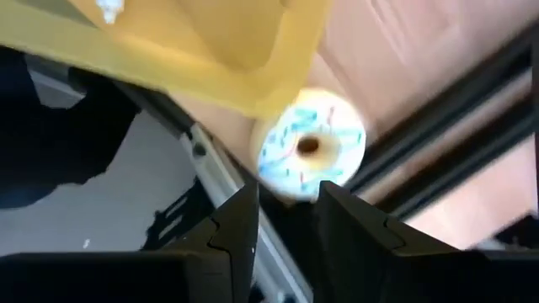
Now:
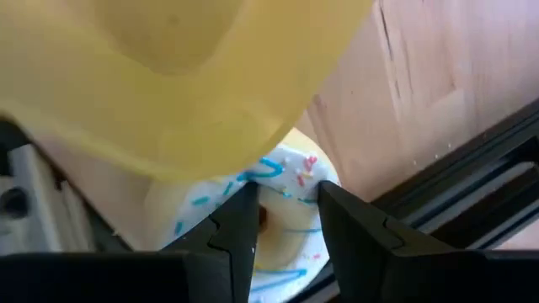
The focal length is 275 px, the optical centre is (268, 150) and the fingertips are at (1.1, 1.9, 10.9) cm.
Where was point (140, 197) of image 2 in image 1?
[249, 132]
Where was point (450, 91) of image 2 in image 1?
[447, 26]
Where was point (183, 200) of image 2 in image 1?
[266, 135]
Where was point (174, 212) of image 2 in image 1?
[262, 144]
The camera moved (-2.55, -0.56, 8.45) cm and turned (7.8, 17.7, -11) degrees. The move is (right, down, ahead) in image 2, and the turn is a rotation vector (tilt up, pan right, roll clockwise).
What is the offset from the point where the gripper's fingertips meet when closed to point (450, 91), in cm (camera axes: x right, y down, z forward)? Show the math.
Same point in image 1: (447, 26)
Lens distortion: small
Corrected for the turn = (447, 26) rotated by (-7.8, -17.7, 11) degrees = (352, 104)
Parallax in x = 352 - 450 = -98 px
Pixels from centre = 352 - 268 = 84 px
Depth = (focal length × move right - pixels from centre × move ahead) / parallax = (275 × (-2.55) - 84 × 8.45) / (-98) = (-701.25 - 709.8) / (-98) = -1411.05 / (-98) = 14.4 cm
Right of the camera ≈ 9.7 cm
Down from the camera ≈ -3.2 cm
Offset = (right, down, depth) - fingertips = (9.7, -3.2, 14.4) - (1.1, 1.9, 10.9) = (8.6, -5.1, 3.5) cm
Between the fingers? no
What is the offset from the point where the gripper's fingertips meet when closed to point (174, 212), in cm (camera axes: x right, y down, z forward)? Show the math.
Same point in image 1: (262, 144)
Lens distortion: small
Corrected for the turn = (262, 144) rotated by (-7.8, -17.7, 11) degrees = (171, 173)
Parallax in y = 173 - 212 = -39 px
Pixels from centre = 173 - 150 = 23 px
Depth = (focal length × move down - pixels from centre × move ahead) / parallax = (275 × (-0.56) - 23 × 8.45) / (-39) = (-154 - 194.35) / (-39) = -348.35 / (-39) = 8.9 cm
Right of the camera = (x - centre x) × depth / focal length = (174 - 268) × 8.9 / 275 = -3.0 cm
Down from the camera = (y - centre y) × depth / focal length = (212 - 150) × 8.9 / 275 = 2.0 cm
Offset = (right, down, depth) - fingertips = (-3.0, 2.0, 8.9) - (1.1, 1.9, 10.9) = (-4.1, 0.1, -2.0) cm
Between the fingers? maybe
